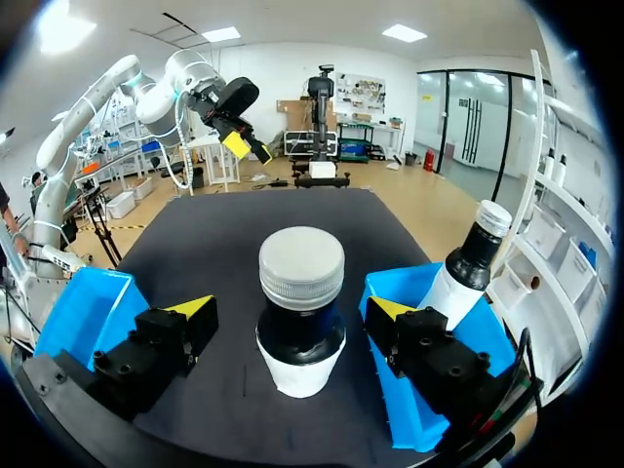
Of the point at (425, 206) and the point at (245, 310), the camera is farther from the point at (425, 206).
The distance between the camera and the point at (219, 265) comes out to 0.36 metres.
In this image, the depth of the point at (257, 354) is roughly 0.22 metres.
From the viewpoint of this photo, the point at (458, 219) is 2.02 metres away.
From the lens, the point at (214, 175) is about 2.71 metres away.
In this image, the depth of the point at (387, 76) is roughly 3.30 metres.
